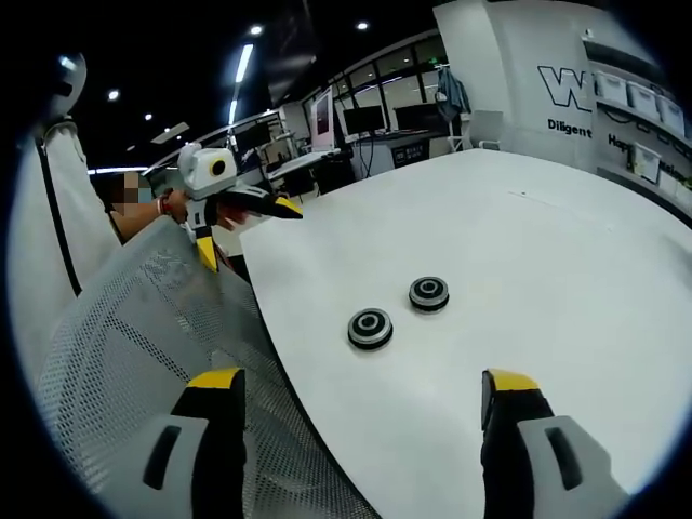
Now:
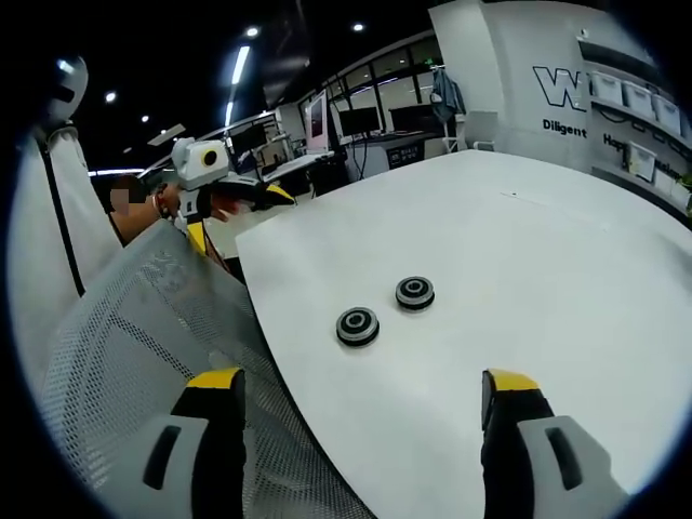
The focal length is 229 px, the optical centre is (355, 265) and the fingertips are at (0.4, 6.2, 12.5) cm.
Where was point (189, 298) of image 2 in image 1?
[192, 297]
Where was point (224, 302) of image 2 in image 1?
[228, 302]
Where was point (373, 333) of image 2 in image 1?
[387, 336]
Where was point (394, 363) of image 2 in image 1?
[407, 366]
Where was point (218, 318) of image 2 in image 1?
[222, 318]
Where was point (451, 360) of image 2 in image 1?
[465, 363]
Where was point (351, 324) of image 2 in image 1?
[364, 327]
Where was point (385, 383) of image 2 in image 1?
[399, 387]
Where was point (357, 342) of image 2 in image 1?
[369, 345]
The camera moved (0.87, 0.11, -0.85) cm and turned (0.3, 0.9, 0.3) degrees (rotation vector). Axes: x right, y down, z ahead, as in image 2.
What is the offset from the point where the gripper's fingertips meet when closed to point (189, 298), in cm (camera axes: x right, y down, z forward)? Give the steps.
Same point in image 1: (192, 297)
Lens distortion: too large to triangulate
Estimated depth: about 22.1 cm
Right of the camera: about -19.9 cm
Down from the camera: about 4.0 cm
Offset = (right, down, depth) - fingertips = (-19.9, 4.0, 22.1) - (0.4, 6.2, 12.5) = (-20.3, -2.2, 9.6) cm
Between the fingers? no
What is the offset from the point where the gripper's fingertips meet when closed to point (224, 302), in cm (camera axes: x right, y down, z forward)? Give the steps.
Same point in image 1: (228, 302)
Lens distortion: too large to triangulate
Estimated depth: about 28.9 cm
Right of the camera: about -18.9 cm
Down from the camera: about 5.3 cm
Offset = (right, down, depth) - fingertips = (-18.9, 5.3, 28.9) - (0.4, 6.2, 12.5) = (-19.3, -0.9, 16.4) cm
Between the fingers? no
